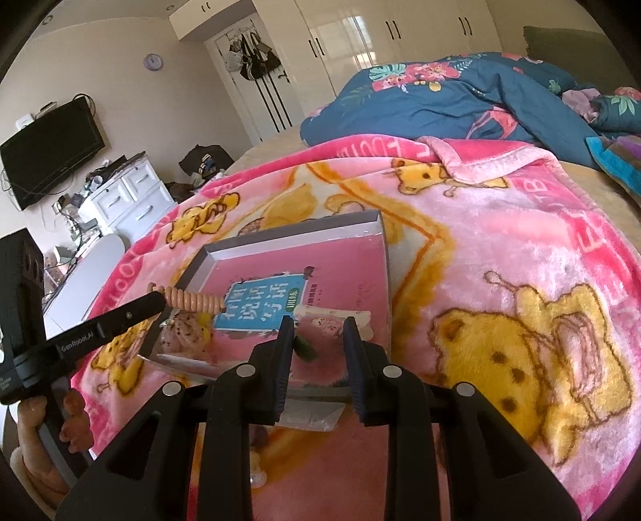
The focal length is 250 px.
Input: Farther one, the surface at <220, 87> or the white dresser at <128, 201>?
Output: the surface at <220, 87>
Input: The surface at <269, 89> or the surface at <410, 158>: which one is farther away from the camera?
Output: the surface at <269, 89>
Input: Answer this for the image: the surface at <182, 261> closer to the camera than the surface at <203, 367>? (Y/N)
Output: N
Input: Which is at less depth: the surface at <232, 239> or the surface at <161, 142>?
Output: the surface at <232, 239>
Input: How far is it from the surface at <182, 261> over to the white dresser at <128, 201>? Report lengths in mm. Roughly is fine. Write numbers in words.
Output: one thousand one hundred forty-six millimetres
